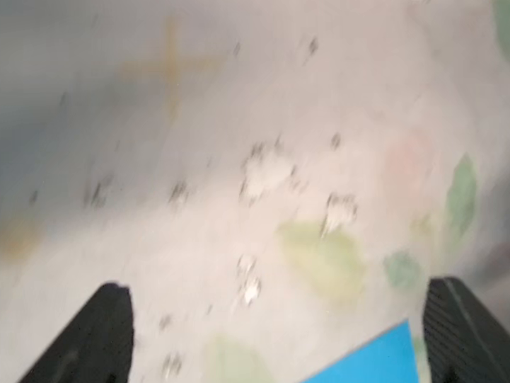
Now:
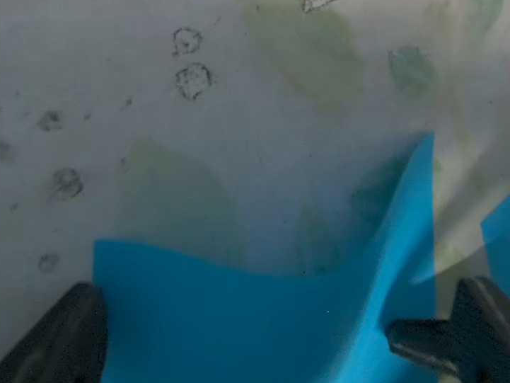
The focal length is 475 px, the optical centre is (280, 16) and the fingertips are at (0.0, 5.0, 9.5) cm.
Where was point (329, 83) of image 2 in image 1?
[340, 285]
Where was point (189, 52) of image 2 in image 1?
[247, 271]
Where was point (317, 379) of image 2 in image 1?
out of view
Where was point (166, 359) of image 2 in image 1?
out of view
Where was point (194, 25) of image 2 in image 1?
[251, 253]
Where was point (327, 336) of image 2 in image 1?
out of view
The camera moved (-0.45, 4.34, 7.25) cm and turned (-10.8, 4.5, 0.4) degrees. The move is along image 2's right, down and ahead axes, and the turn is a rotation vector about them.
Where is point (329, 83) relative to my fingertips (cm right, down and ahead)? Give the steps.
Match in image 1: (340, 285)
Lens distortion: small, but non-square pixels can throw off triangulation
Depth ≈ 12.5 cm
Right of the camera = (x - centre x) * depth / focal length = (329 - 280) * 12.5 / 475 = 1.3 cm
Down from the camera = (y - centre y) * depth / focal length = (83 - 16) * 12.5 / 475 = 1.8 cm
Offset = (right, down, depth) - fingertips = (1.3, 1.8, 12.5) - (0.0, 5.0, 9.5) = (1.3, -3.2, 3.0) cm
If I closed now, would that point be between the fingertips? no
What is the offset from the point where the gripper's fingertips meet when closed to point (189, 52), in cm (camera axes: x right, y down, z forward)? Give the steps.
Match in image 1: (247, 271)
Lens distortion: small, but non-square pixels can throw off triangulation
Depth ≈ 10.5 cm
Right of the camera = (x - centre x) * depth / focal length = (189 - 280) * 10.5 / 475 = -2.0 cm
Down from the camera = (y - centre y) * depth / focal length = (52 - 16) * 10.5 / 475 = 0.8 cm
Offset = (right, down, depth) - fingertips = (-2.0, 0.8, 10.5) - (0.0, 5.0, 9.5) = (-2.0, -4.2, 1.0) cm
If I closed now, would that point be between the fingertips? no
